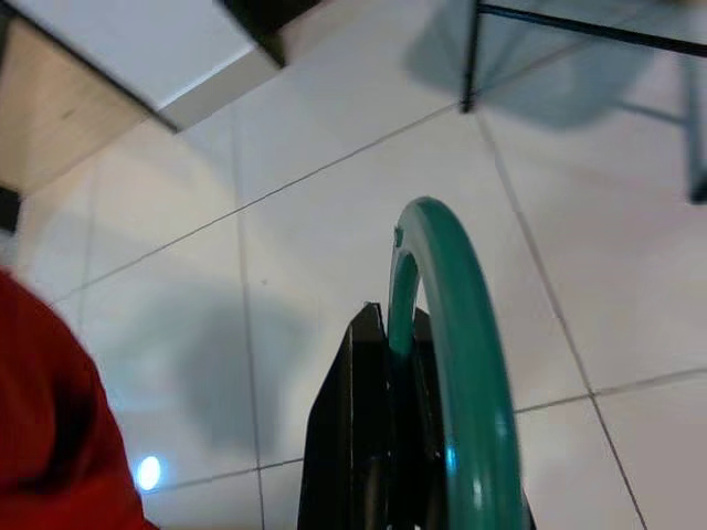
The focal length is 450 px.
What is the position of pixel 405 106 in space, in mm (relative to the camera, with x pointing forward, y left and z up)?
(826, -97, 282)

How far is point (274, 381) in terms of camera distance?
31.62 inches

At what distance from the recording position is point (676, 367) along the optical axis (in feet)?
1.758

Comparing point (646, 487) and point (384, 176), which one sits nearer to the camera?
point (646, 487)

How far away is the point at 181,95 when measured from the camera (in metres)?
1.099

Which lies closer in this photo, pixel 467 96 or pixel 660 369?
pixel 660 369

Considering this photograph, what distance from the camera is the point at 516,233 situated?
686mm

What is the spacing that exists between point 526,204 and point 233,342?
1.945 feet

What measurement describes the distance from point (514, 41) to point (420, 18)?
19.0 centimetres

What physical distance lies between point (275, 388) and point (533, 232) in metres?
0.512

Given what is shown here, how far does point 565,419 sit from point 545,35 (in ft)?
2.079

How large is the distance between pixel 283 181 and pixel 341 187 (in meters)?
0.149

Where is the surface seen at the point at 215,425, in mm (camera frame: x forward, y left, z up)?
(840, 263, -319)

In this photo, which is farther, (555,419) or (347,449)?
(555,419)

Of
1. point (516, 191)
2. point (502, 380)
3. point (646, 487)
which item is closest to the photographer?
point (502, 380)

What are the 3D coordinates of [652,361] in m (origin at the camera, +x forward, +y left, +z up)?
(0.548, -0.371, -0.129)

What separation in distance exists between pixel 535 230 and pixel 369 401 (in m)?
0.669

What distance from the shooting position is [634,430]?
21.10 inches

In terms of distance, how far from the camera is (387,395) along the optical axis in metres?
0.071

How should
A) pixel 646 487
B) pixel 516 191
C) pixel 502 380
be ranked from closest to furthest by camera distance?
pixel 502 380, pixel 646 487, pixel 516 191

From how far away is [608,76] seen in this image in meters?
0.742

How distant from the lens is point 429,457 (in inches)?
2.45

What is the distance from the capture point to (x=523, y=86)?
0.763 m
